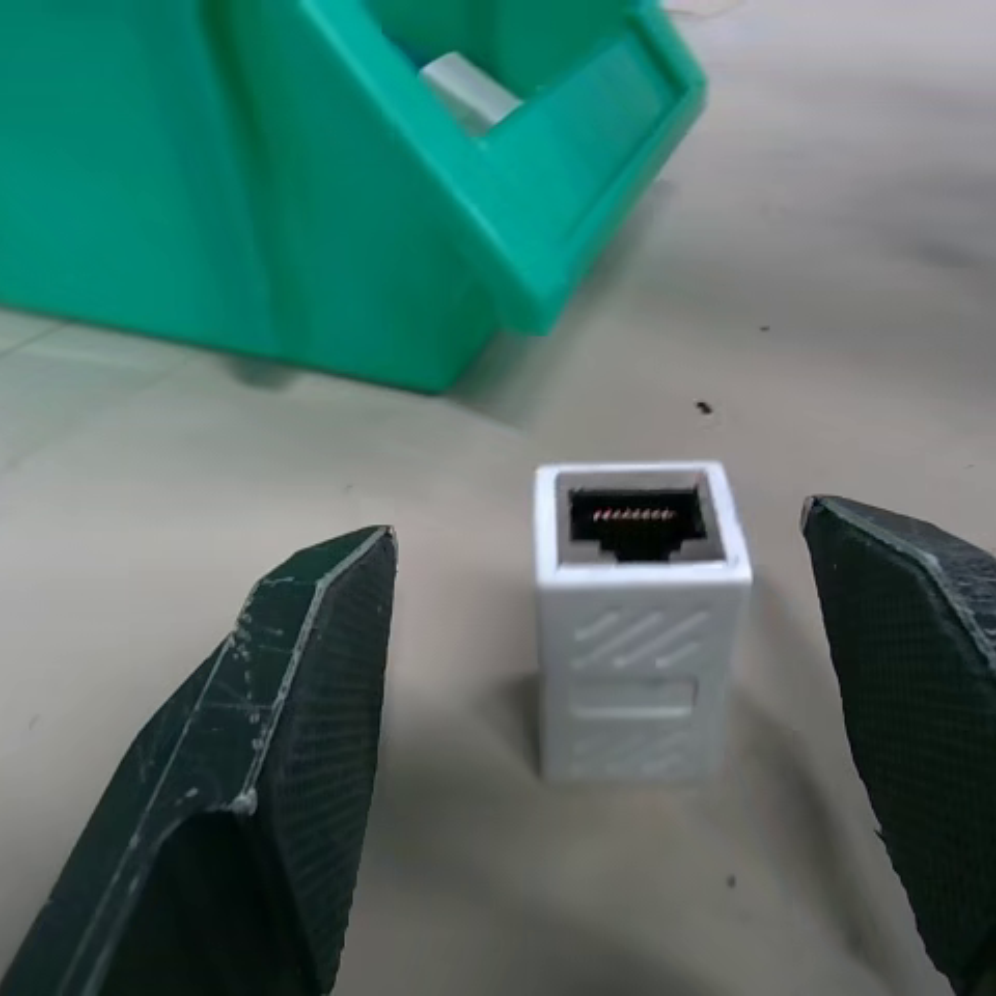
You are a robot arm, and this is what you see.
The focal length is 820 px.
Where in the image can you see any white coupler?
(x=638, y=617)
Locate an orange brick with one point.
The camera can't see the orange brick from here.
